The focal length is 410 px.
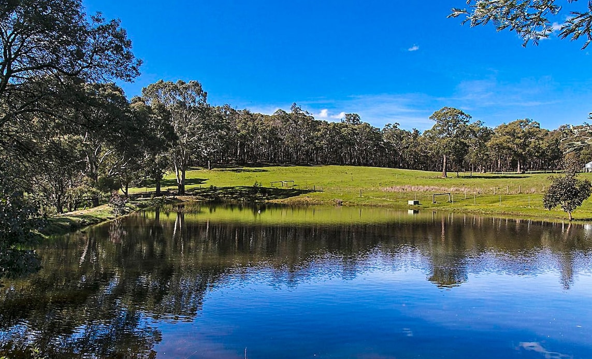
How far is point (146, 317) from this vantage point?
43.5ft

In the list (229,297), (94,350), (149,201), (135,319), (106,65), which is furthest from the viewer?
(149,201)

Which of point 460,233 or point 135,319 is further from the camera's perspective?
point 460,233

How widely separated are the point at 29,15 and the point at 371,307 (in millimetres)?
17322

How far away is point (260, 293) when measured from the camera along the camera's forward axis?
16.4 metres

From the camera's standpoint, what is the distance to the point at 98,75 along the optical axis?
771 inches

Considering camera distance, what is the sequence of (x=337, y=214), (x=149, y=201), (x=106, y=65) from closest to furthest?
(x=106, y=65) → (x=337, y=214) → (x=149, y=201)

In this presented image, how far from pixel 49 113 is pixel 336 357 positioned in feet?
51.1

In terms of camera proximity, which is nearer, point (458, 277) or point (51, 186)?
point (458, 277)

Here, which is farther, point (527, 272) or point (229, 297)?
point (527, 272)

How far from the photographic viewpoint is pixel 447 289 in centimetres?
1771

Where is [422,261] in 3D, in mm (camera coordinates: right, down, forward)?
(7251, 4727, 23326)

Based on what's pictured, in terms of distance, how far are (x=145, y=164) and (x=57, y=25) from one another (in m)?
43.8

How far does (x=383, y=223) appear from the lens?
4168 cm

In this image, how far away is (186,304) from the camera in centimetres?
1484

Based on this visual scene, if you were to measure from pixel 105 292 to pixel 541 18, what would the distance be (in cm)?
1618

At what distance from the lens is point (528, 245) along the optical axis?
92.8ft

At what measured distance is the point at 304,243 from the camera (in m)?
29.1

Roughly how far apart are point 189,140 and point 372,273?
55552 mm

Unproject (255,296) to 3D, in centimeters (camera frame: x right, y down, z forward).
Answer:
(-162, 463, 1605)

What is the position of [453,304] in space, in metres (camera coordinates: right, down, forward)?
(6.05, 4.80, 15.63)

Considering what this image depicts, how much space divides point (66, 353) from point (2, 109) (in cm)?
1263

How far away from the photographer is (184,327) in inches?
496
